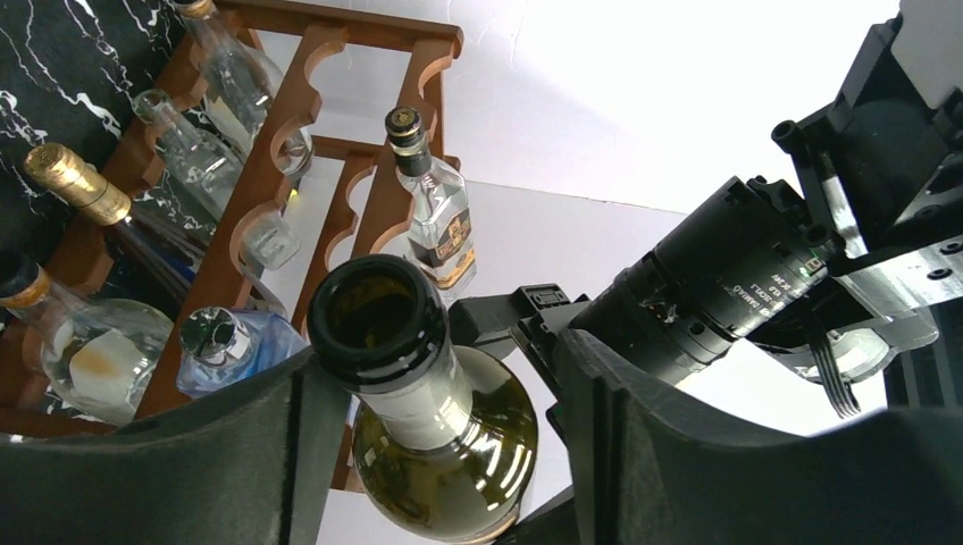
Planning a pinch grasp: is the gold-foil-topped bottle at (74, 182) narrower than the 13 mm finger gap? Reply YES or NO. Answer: NO
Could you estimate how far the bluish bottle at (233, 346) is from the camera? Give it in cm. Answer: The estimated depth of the bluish bottle at (233, 346) from the camera is 31 cm.
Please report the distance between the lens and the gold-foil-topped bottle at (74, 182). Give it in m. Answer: The z-distance from the camera to the gold-foil-topped bottle at (74, 182) is 0.34 m.
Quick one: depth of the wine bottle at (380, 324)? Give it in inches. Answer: The camera sees the wine bottle at (380, 324) at a depth of 5 in.
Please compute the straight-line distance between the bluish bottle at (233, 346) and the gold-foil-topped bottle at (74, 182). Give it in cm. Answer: The Euclidean distance from the bluish bottle at (233, 346) to the gold-foil-topped bottle at (74, 182) measures 17 cm.
